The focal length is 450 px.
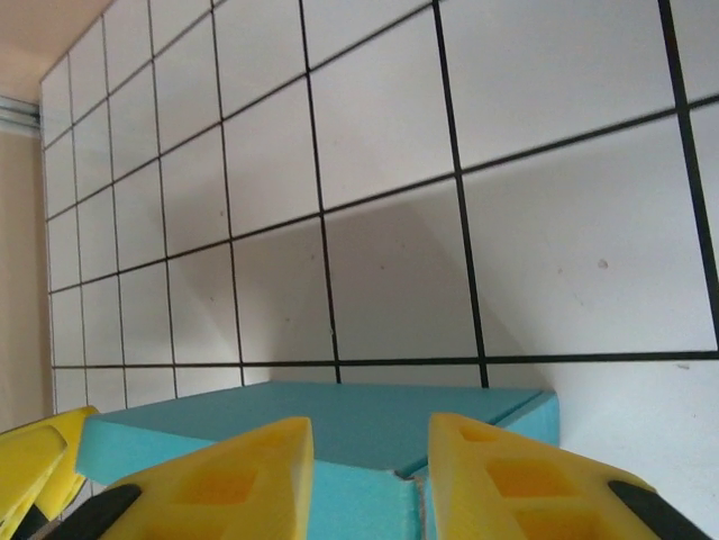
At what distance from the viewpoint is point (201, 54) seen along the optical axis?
385 mm

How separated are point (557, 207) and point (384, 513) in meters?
0.16

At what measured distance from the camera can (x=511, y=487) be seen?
0.07 meters

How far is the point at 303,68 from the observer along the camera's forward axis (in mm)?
309

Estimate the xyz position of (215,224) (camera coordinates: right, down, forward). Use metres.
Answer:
(-0.121, -0.042, 0.373)

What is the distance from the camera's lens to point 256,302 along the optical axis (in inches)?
13.36

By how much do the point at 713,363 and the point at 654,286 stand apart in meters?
0.04

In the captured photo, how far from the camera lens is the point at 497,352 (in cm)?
22.6

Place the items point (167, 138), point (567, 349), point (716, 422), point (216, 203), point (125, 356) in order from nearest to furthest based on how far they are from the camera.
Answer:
1. point (716, 422)
2. point (567, 349)
3. point (216, 203)
4. point (167, 138)
5. point (125, 356)

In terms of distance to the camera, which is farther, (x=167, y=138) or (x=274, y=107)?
(x=167, y=138)

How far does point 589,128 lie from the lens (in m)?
0.20

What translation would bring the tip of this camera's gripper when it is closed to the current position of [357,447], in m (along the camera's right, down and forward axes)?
(-0.002, 0.020, 0.047)

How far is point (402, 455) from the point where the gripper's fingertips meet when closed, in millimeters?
41

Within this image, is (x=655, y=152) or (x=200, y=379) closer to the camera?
(x=655, y=152)

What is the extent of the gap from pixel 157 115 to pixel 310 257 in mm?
250

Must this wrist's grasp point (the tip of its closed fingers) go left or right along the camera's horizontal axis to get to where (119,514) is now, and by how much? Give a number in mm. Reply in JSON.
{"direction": "left", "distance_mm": 33}

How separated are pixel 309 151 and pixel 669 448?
0.26 metres

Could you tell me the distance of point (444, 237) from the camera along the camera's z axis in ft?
0.80

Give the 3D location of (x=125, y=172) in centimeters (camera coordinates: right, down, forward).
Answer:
(-24.9, -10.9, 47.0)

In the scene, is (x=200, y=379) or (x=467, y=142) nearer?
(x=467, y=142)

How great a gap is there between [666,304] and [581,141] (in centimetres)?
8.0

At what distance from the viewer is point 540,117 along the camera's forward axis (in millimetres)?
213

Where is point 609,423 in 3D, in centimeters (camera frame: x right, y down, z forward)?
(11.1, 6.6, 19.5)

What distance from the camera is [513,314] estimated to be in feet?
0.73

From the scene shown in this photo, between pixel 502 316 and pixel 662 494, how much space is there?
9.8cm

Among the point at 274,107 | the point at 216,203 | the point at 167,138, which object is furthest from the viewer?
the point at 167,138

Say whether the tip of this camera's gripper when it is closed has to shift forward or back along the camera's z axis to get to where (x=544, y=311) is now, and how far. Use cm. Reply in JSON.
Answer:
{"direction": "forward", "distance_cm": 11.9}
